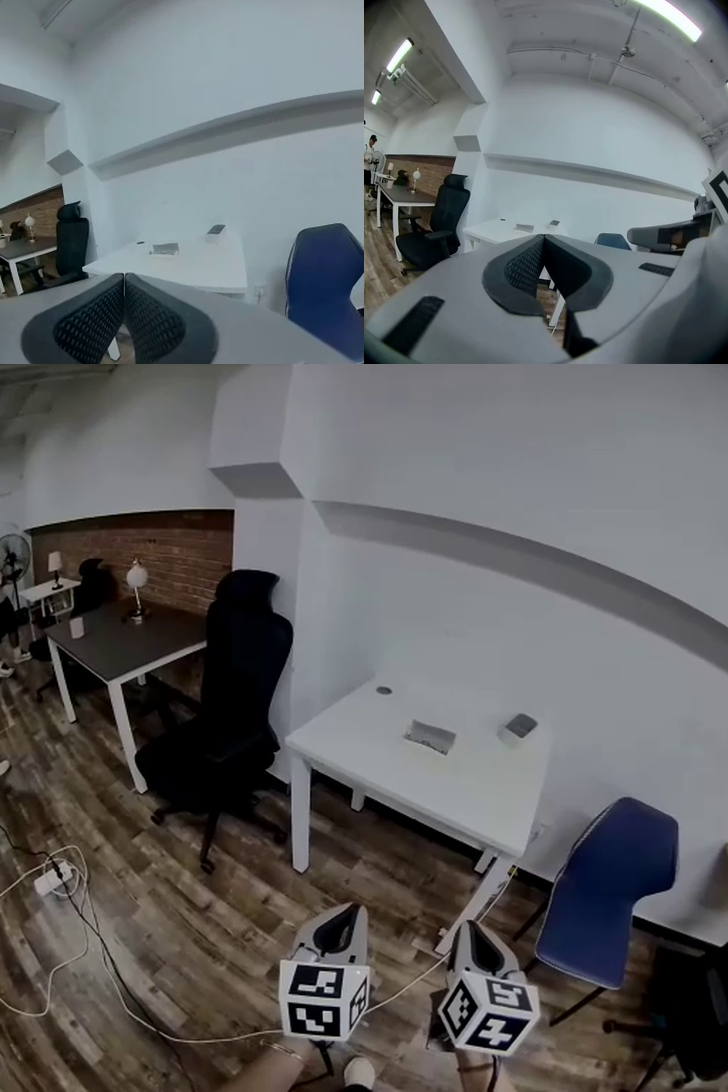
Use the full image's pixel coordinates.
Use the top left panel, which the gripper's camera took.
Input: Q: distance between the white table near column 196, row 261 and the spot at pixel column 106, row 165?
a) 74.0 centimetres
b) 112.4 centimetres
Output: b)
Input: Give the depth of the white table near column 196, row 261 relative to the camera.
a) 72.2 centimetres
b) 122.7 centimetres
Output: a)
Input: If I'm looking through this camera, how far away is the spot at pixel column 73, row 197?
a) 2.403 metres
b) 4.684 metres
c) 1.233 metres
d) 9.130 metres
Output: c)
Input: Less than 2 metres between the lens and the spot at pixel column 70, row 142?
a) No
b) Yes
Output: b)
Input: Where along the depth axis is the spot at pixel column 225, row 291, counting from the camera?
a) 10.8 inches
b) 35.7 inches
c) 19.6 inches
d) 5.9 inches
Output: c)
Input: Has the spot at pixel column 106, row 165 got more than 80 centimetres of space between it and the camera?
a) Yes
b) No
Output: a)
